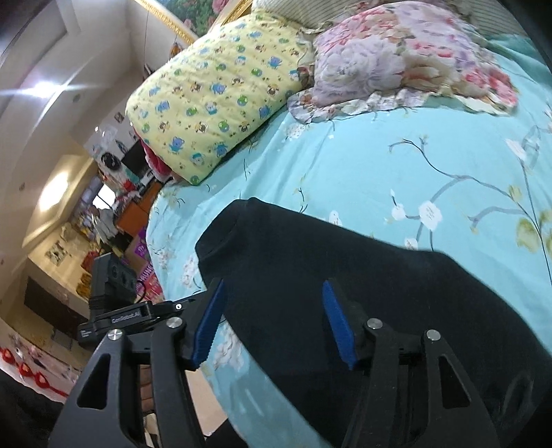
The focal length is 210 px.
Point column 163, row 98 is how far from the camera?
Somewhere near 39.8cm.
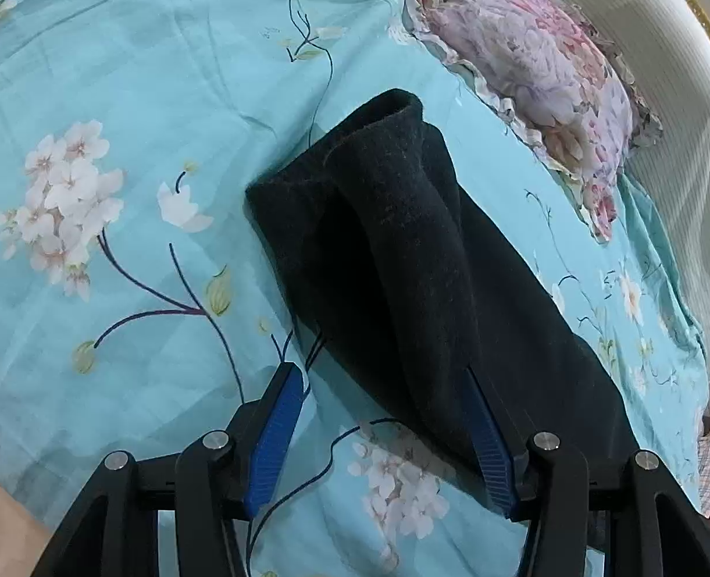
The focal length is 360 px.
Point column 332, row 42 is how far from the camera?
Somewhere near 20.7cm.
